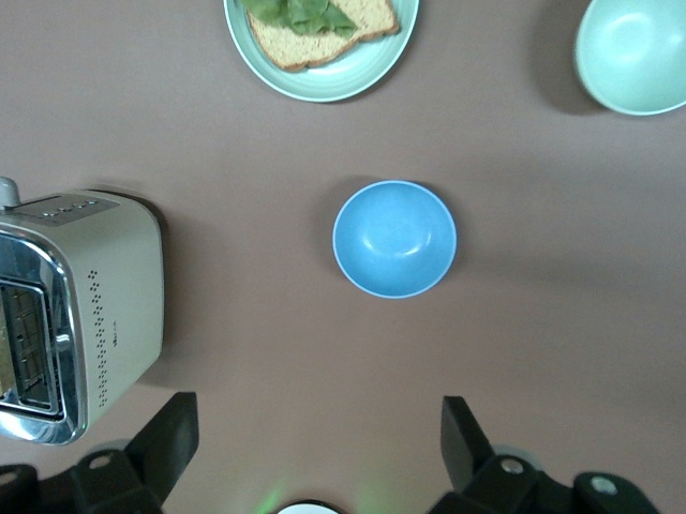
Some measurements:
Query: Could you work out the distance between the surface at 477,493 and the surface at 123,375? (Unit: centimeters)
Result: approximately 50.8 cm
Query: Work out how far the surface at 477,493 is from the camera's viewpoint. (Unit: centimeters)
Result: approximately 9.2 cm
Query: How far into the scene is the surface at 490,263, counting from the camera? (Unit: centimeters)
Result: approximately 50.4 cm
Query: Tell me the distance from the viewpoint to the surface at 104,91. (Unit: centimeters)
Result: approximately 49.1 cm
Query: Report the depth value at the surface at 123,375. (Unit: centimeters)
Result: approximately 49.5 cm
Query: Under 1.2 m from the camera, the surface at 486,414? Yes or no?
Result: yes
